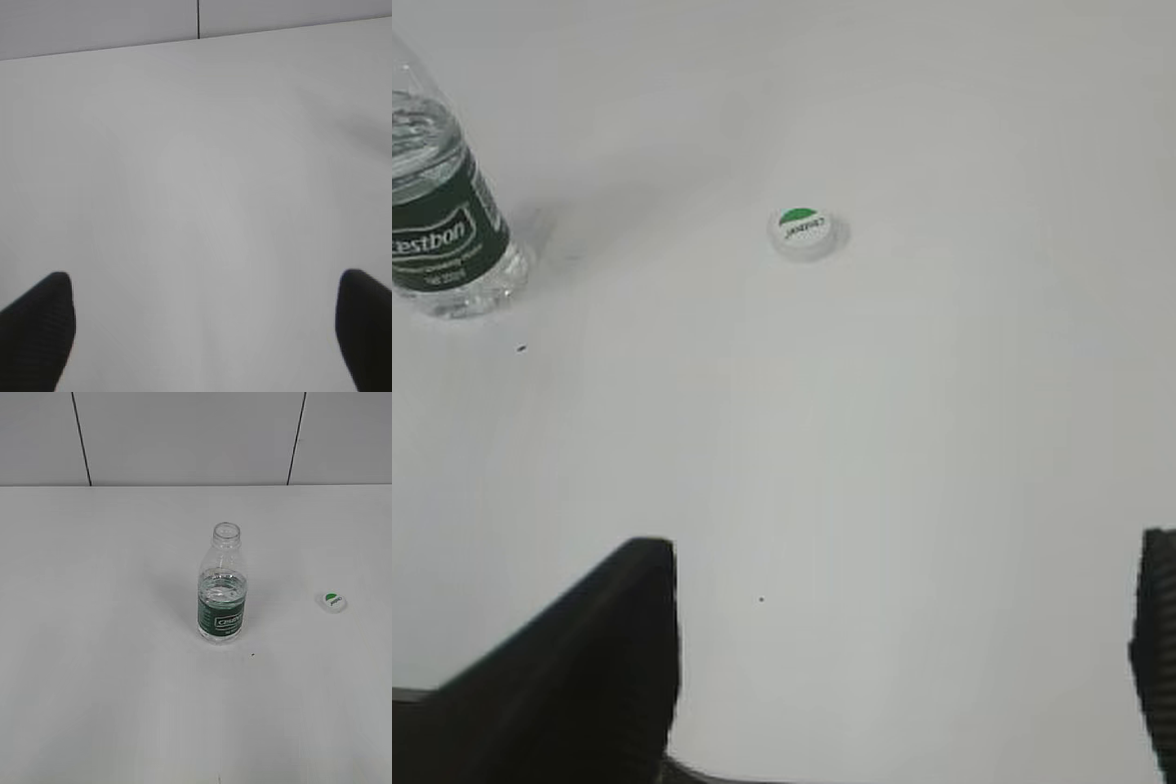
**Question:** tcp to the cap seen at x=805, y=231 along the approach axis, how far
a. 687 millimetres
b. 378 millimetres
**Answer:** b.

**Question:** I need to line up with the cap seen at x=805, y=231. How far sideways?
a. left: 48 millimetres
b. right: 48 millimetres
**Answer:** a.

